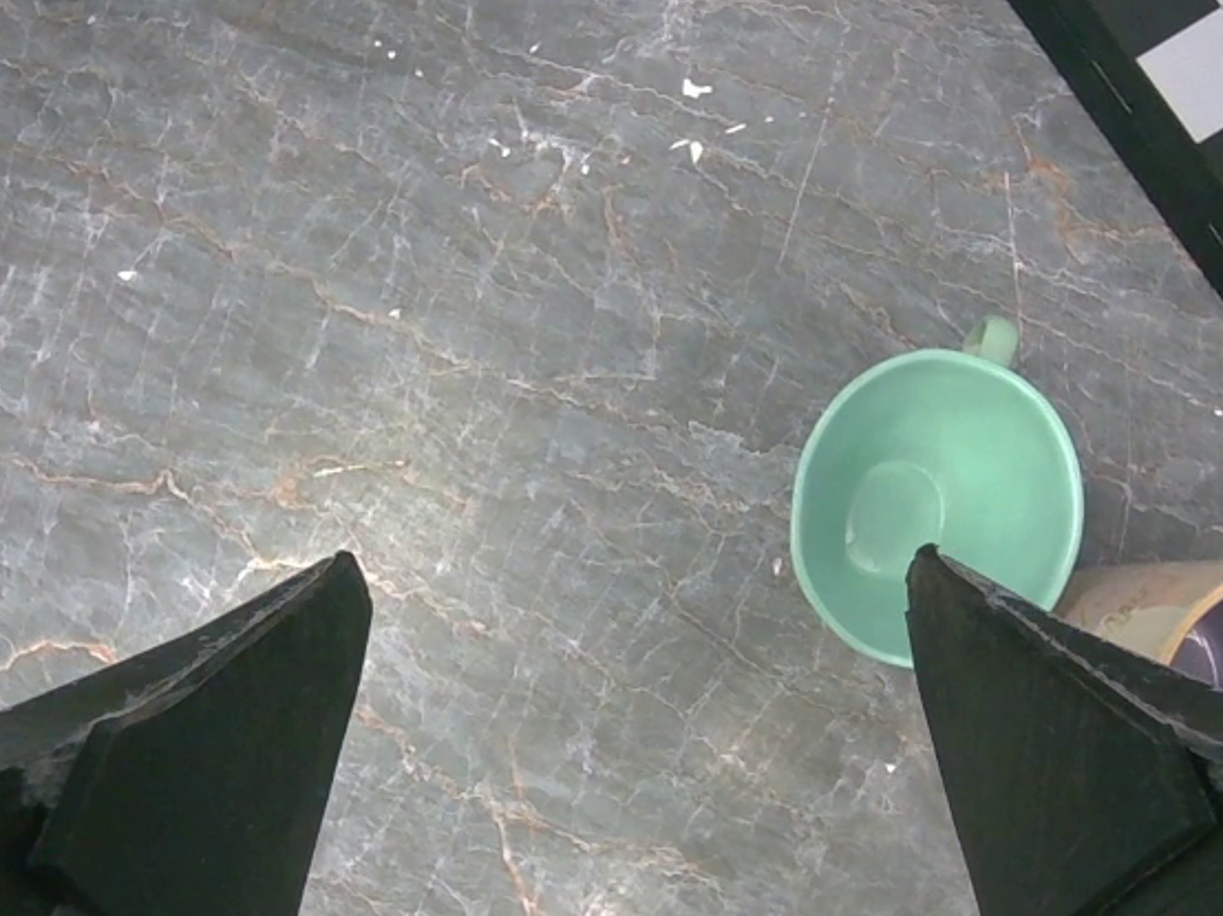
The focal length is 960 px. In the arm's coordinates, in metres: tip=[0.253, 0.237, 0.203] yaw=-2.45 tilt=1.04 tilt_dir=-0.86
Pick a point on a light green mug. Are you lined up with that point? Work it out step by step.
Light green mug: pixel (939, 464)
Going straight down, the gripper lands at: (653, 597)
Gap right in the picture ≈ 0.100 m
Gap up in the picture ≈ 0.046 m
Picture right, in the arm's axes = (cos(yaw), sin(yaw)) = (cos(-2.45), sin(-2.45)) = (-0.770, -0.638)
Picture up, in the arm's axes = (-sin(yaw), cos(yaw)) = (0.638, -0.770)
Move = gap right × picture right + gap up × picture up = 0.100 × (-0.770, -0.638) + 0.046 × (0.638, -0.770) = (-0.048, -0.099) m
New position = tip + move = (0.253, 0.237) + (-0.048, -0.099) = (0.205, 0.138) m
Distance to move = √((-0.048)² + (-0.099)²) = 0.110 m
Lined up (within 0.02 m)? 0.110 ≥ 0.02, so no
